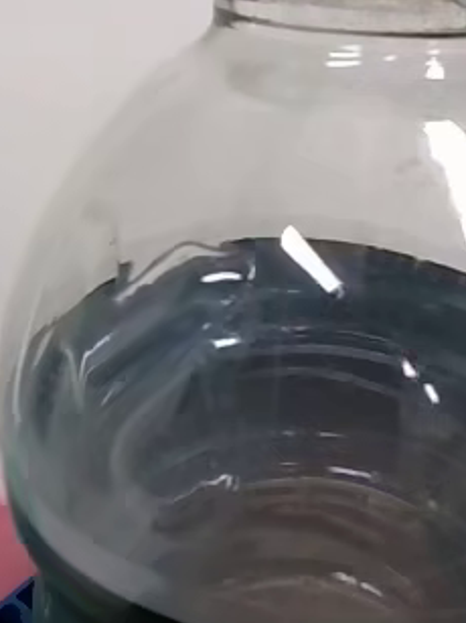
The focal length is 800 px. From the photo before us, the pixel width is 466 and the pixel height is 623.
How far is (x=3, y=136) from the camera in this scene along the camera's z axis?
0.383m

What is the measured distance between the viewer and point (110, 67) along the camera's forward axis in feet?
1.319

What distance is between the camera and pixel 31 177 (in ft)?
1.302

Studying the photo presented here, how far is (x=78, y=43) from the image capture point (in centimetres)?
38.9

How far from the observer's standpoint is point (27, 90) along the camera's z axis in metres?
0.383

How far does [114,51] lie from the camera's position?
0.401 metres

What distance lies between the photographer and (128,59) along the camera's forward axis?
0.406 m

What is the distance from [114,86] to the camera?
40.5 centimetres
